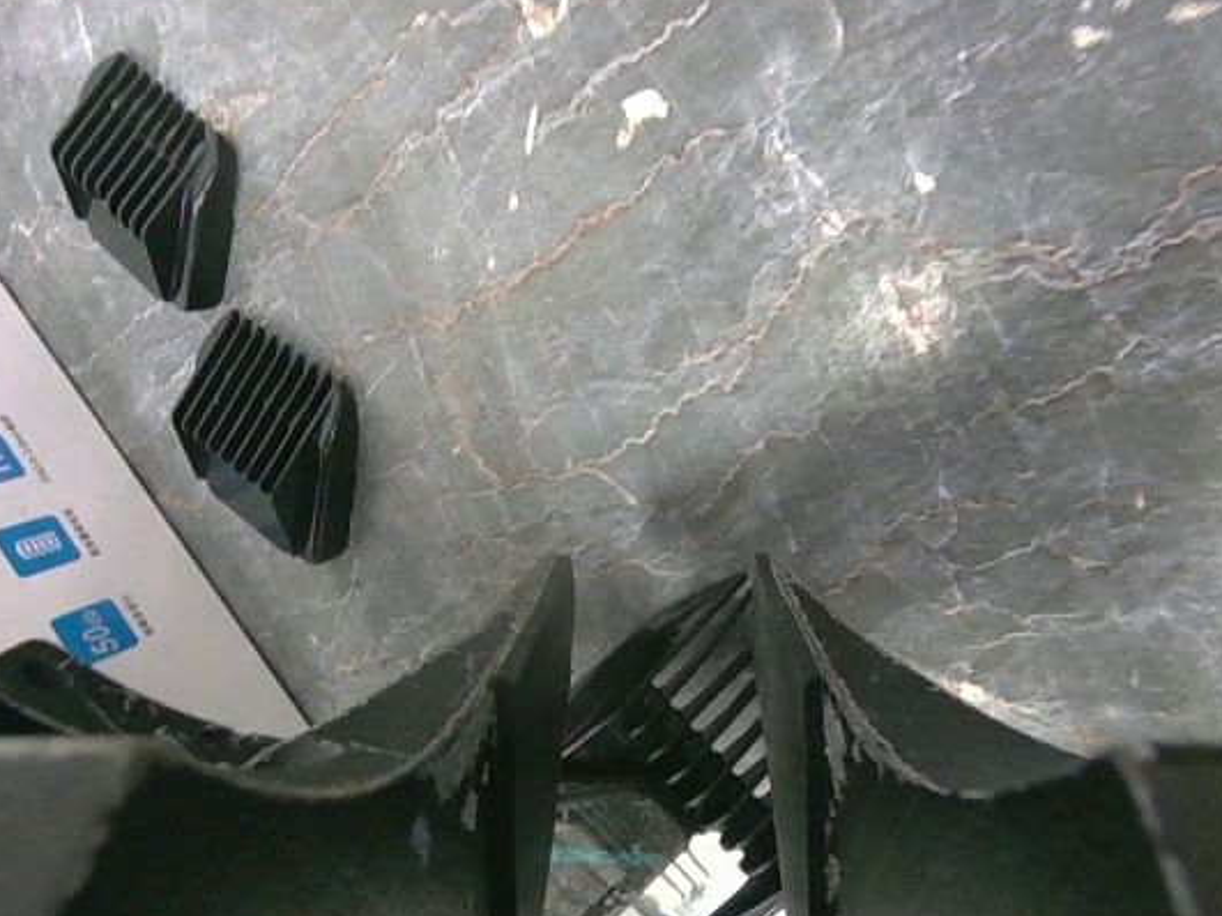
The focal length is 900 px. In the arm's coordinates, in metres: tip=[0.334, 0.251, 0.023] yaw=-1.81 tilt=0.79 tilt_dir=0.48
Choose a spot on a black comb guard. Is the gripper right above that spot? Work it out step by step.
Black comb guard: at (146, 171)
Where the gripper would land: (704, 551)
Offset right in the image ≈ -0.135 m
Offset up in the image ≈ 0.065 m
Image right, in the arm's axes = (cos(yaw), sin(yaw)) = (cos(-1.81), sin(-1.81)) = (-0.237, -0.972)
Image up, in the arm's axes = (-sin(yaw), cos(yaw)) = (0.972, -0.237)
Move = offset right × image right + offset up × image up = -0.135 × (-0.237, -0.972) + 0.065 × (0.972, -0.237) = (0.095, 0.116) m
Goal = tip + move = (0.334, 0.251) + (0.095, 0.116) = (0.429, 0.367) m
Distance to move = √(0.095² + 0.116²) = 0.150 m
Lined up (within 0.02 m)? 0.150 ≥ 0.02, so no
